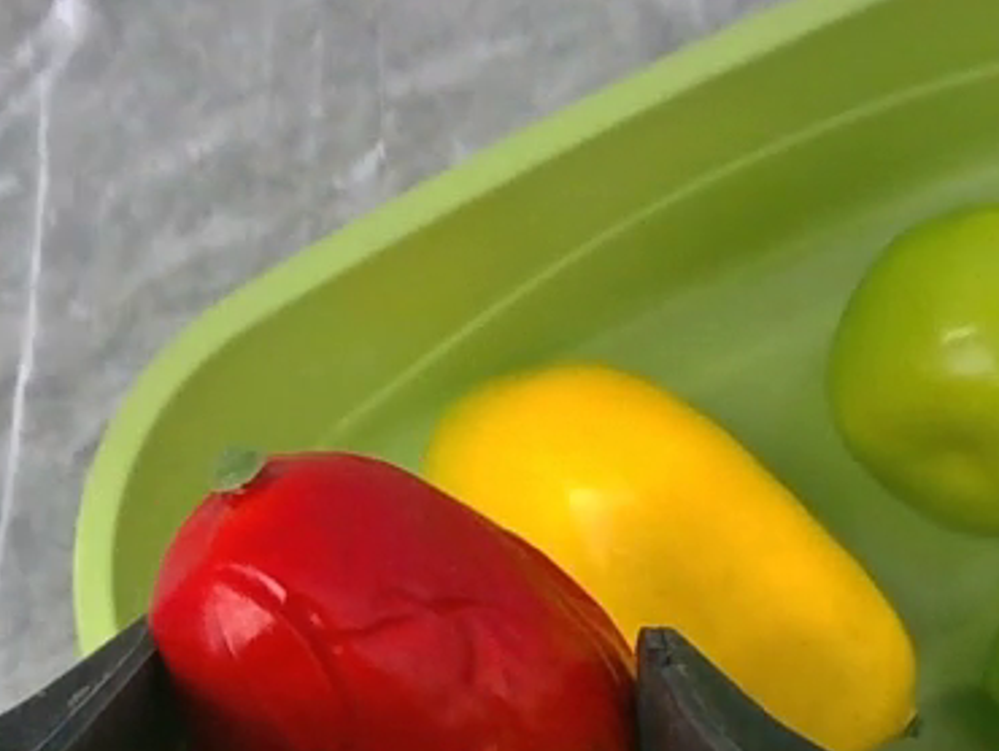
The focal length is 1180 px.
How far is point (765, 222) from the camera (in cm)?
28.7
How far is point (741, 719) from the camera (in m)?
0.11
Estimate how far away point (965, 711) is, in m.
0.28
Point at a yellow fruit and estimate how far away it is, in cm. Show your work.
Pixel: (571, 449)
Endpoints: (488, 386), (911, 718)
Size in pixels = sqrt((911 - 488)^2 + (718 - 386)^2) = 538 px
Real size ≈ 11.4 cm
Depth = focal length * real size / size in pixels = 1180 * 11.4 / 538 = 25.0 cm
